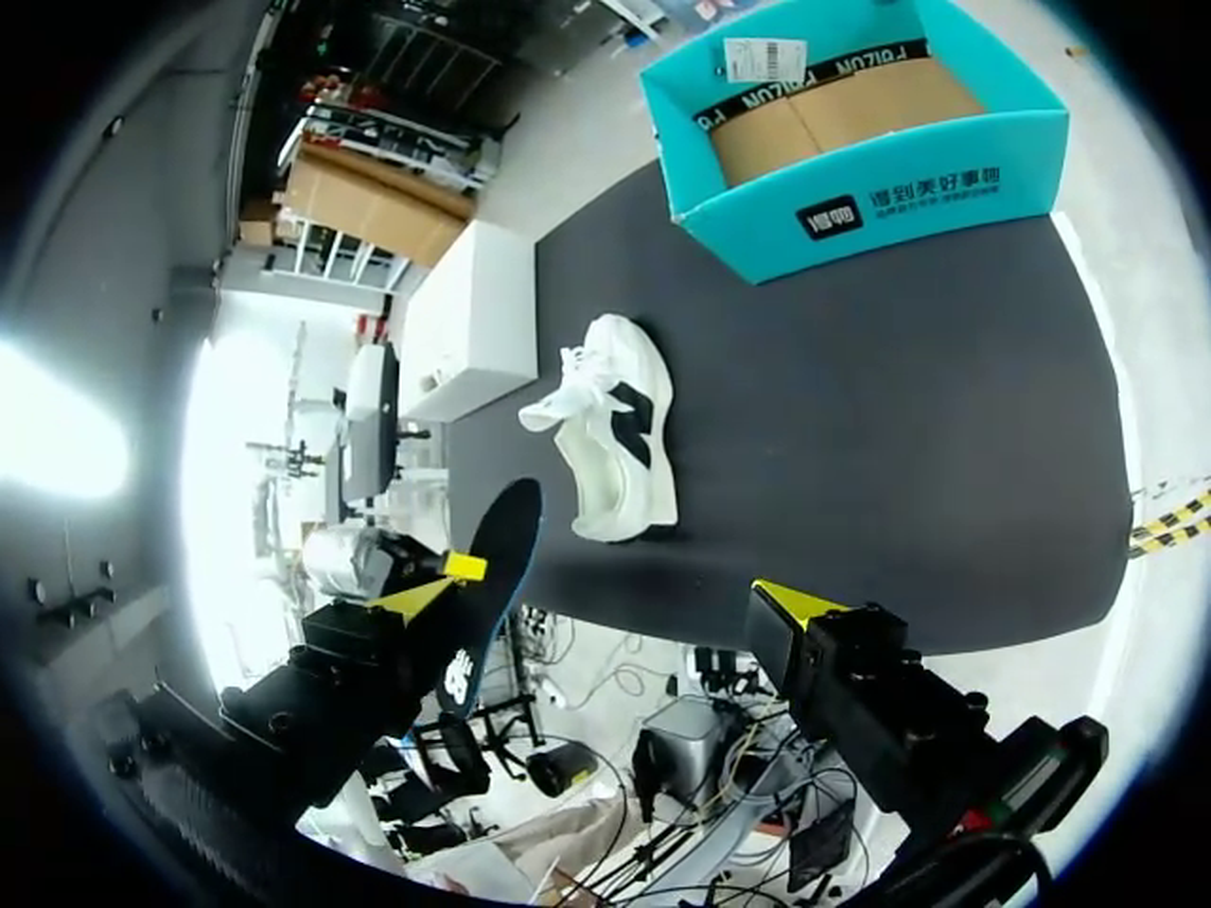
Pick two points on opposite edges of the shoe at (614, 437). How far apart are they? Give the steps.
Actual size ≈ 24.5 cm
Endpoints: (572, 349), (657, 526)
Size in pixels = sqrt((657 - 572)^2 + (526 - 349)^2) = 196 px
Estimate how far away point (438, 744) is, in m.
1.991
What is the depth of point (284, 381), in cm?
359.8
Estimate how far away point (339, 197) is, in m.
2.346
